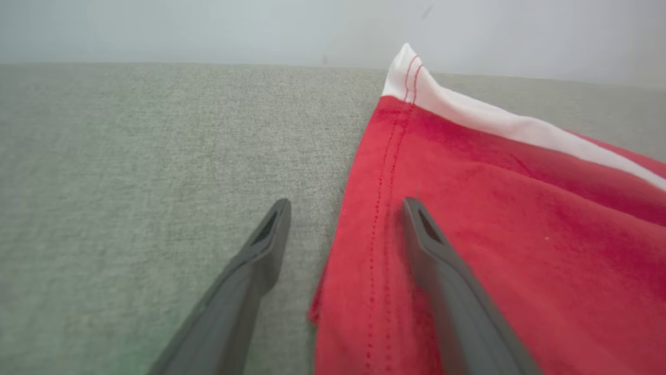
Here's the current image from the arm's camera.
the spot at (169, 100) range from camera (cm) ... 13.8
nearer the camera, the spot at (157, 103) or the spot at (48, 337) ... spot at (48, 337)
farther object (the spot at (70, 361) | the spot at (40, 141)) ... spot at (40, 141)
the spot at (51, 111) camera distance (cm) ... 12.3
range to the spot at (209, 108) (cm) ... 13.9
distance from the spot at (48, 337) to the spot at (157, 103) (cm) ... 10.4
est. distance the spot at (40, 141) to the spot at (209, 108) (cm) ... 6.8
